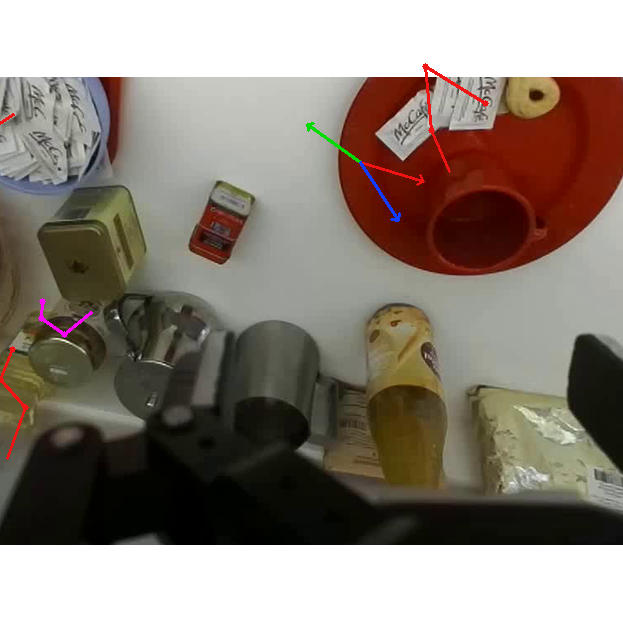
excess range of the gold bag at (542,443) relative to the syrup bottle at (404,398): 14.6 cm.
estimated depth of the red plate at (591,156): 56.1 cm.
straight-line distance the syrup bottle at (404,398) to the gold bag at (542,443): 24.2 cm.
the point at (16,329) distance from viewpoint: 76.8 cm.
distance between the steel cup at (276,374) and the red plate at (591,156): 37.4 cm.
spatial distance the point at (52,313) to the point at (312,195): 33.5 cm.
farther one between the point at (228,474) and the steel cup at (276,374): The steel cup at (276,374).
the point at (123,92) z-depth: 57.2 cm.
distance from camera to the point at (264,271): 68.3 cm.
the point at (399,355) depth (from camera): 60.9 cm.
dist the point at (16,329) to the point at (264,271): 34.2 cm.
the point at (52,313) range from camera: 69.8 cm.
